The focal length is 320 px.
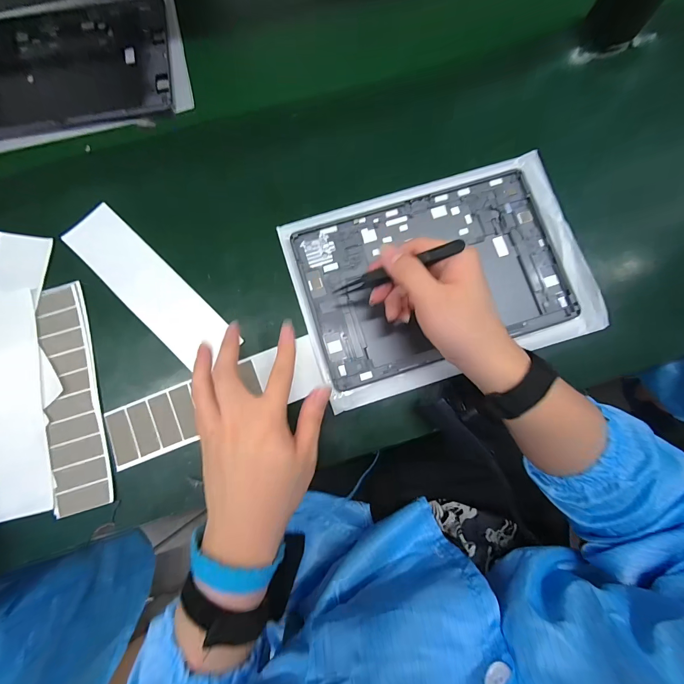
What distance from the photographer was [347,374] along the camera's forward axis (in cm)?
31.5

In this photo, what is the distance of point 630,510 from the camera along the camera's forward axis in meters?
0.245

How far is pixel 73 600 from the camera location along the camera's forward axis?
0.482m

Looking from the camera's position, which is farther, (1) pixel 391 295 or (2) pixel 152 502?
(2) pixel 152 502

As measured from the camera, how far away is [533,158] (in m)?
0.341

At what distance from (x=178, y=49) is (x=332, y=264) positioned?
1.086 ft

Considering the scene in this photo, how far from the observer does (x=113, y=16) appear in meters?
0.392

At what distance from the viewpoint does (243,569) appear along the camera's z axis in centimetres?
21.4

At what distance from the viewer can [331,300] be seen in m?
0.324

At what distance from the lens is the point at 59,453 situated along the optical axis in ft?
1.016

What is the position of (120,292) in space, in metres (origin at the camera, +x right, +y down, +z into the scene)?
(-0.227, -0.051, 0.331)

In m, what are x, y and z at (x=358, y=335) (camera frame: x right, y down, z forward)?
(0.016, -0.006, 0.322)

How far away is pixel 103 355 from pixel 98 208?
159 mm

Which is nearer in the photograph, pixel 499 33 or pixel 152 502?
pixel 152 502

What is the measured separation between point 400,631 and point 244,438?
15.4 cm

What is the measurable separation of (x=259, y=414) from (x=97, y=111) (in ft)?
1.343

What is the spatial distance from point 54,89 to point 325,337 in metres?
0.432

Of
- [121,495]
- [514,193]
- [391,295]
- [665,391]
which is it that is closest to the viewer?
[391,295]

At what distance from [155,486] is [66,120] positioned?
1.372 ft

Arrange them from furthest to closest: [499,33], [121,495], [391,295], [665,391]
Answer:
[665,391] > [499,33] > [121,495] > [391,295]

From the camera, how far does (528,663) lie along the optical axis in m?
0.182

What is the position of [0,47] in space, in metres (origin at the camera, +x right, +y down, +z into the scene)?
(-0.407, -0.351, 0.385)
